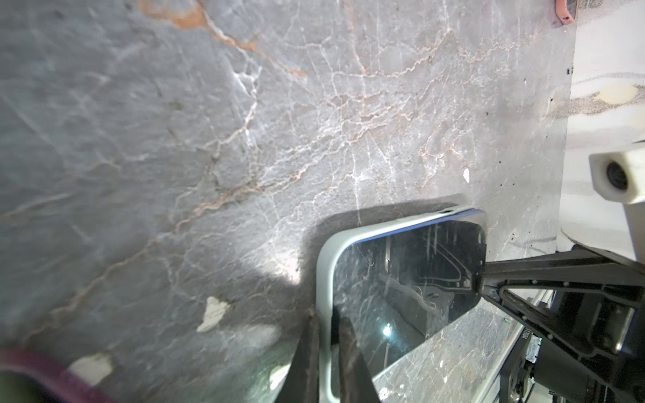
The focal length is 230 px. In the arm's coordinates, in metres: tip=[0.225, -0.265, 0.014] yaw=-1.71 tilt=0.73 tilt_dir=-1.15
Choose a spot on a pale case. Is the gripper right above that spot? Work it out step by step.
Pale case: pixel (323, 265)
Going straight down, the gripper lands at: (315, 317)
Offset right in the image ≈ -0.001 m
Offset up in the image ≈ 0.025 m
Image right, in the arm's axes = (cos(yaw), sin(yaw)) = (cos(-1.71), sin(-1.71)) = (-0.139, -0.990)
Image up, in the arm's axes = (-sin(yaw), cos(yaw)) = (0.990, -0.139)
Move = offset right × image right + offset up × image up = -0.001 × (-0.139, -0.990) + 0.025 × (0.990, -0.139) = (0.025, -0.002) m
New position = tip + move = (0.225, -0.265) + (0.025, -0.002) = (0.250, -0.267) m
Distance to move = √(0.025² + (-0.002)²) = 0.025 m
Lined up (within 0.02 m)? 0.025 ≥ 0.02, so no
